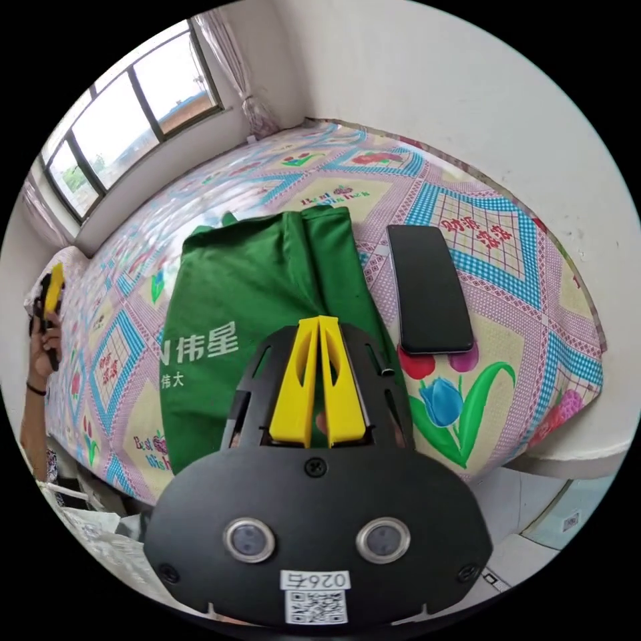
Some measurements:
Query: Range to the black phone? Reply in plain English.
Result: From the look of it, the black phone is 177 mm from the camera.
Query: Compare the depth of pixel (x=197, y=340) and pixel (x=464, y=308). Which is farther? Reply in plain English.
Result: Comparing pixel (x=197, y=340) with pixel (x=464, y=308), the object at greater depth is pixel (x=197, y=340).
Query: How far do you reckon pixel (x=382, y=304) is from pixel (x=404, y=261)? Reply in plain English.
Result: A straight line from pixel (x=382, y=304) to pixel (x=404, y=261) would be 60 mm long.
